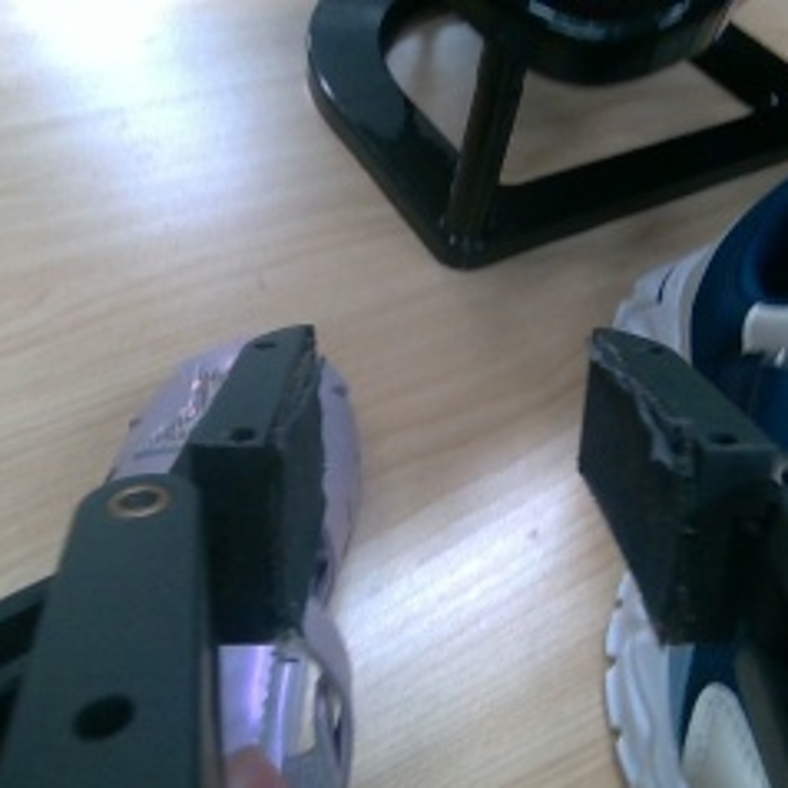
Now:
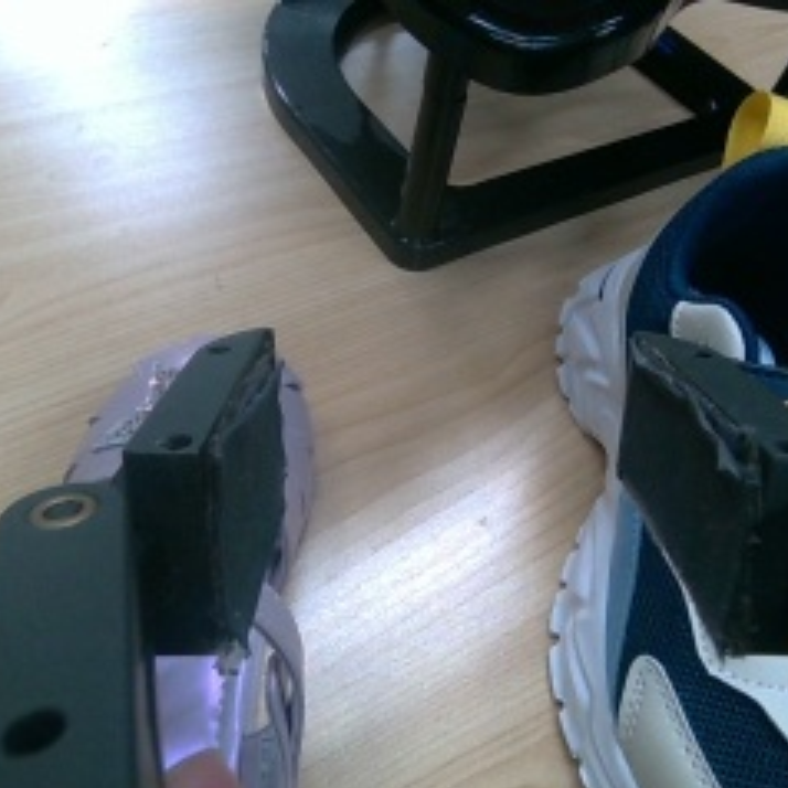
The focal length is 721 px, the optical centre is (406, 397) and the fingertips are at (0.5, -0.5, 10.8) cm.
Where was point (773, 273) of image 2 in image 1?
out of view
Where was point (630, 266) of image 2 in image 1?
[694, 267]
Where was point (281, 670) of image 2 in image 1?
[329, 695]
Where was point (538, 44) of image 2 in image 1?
[597, 36]
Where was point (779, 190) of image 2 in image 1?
out of view
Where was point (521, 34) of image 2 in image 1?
[579, 25]
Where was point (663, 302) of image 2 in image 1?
[735, 306]
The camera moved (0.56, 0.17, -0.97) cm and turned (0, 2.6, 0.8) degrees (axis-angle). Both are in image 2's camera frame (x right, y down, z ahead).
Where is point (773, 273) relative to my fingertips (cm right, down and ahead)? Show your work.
In image 1: out of view, so can't triangulate
Estimated depth: about 23.6 cm
Right of the camera = (x - centre x) * depth / focal length = (773 - 406) * 23.6 / 721 = 12.0 cm
Down from the camera = (y - centre y) * depth / focal length = (273 - 397) * 23.6 / 721 = -4.1 cm
From the fingertips = (right, down, depth) - fingertips = (12.0, -4.1, 23.6) - (0.5, -0.5, 10.8) = (11.5, -3.6, 12.8) cm
Between the fingers? no
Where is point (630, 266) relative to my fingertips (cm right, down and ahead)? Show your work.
In image 1: (694, 267)
Lens distortion: small
Corrected for the turn = (694, 267) rotated by (0, -2.6, -0.8) degrees = (655, 265)
Shift in x = 655 - 630 = 25 px
Pixels from centre = 655 - 406 = 249 px
Depth = (focal length * move right - pixels from centre * move ahead) / shift = (721 * 0.56 - 249 * (-0.97)) / 25 = (403.76 - (-241.53)) / 25 = 645.29 / 25 = 25.8 cm
Right of the camera = (x - centre x) * depth / focal length = (630 - 406) * 25.8 / 721 = 8.0 cm
Down from the camera = (y - centre y) * depth / focal length = (266 - 397) * 25.8 / 721 = -4.7 cm
From the fingertips = (right, down, depth) - fingertips = (8.0, -4.7, 25.8) - (0.5, -0.5, 10.8) = (7.5, -4.2, 15.0) cm
Between the fingers? no
